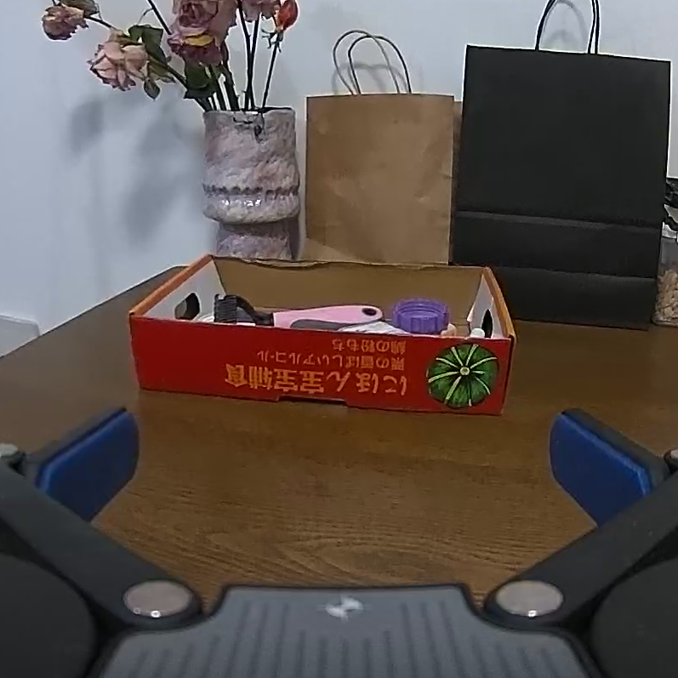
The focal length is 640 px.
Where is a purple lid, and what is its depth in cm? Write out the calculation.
Location: (418, 316)
Opposite edges: (389, 312), (449, 319)
Span in pixels = sqrt((449 - 389)**2 + (319 - 312)**2) = 60 px
Real span ~ 5.5 cm
Depth = focal length * real span / span in pixels = 640 * 5.5 / 60 = 58.7 cm
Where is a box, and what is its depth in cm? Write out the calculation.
Location: (185, 354)
Opposite edges: (130, 327), (513, 342)
Span in pixels = sqrt((513 - 130)**2 + (342 - 327)**2) = 383 px
Real span ~ 32.4 cm
Depth = focal length * real span / span in pixels = 640 * 32.4 / 383 = 54.1 cm
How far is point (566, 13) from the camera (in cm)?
76.3
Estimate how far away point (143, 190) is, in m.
0.993
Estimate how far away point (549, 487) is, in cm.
40.9
